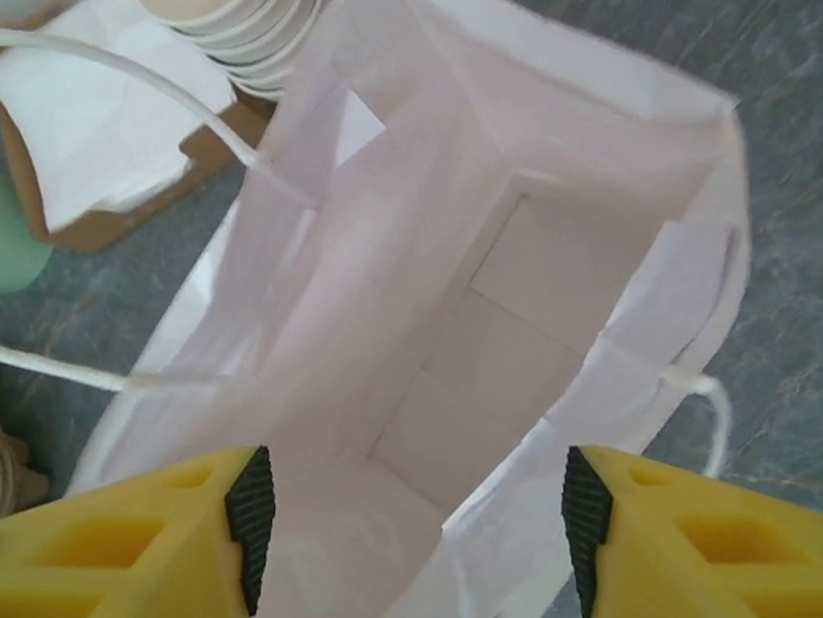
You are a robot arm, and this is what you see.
To center the gripper on the paper bag at (519,241), go left or right?
A) left B) right
B
Along the gripper's pointing direction, how far is the fingertip plane from the paper bag at (519,241)?
A) 30.6 centimeters B) 20.0 centimeters
A
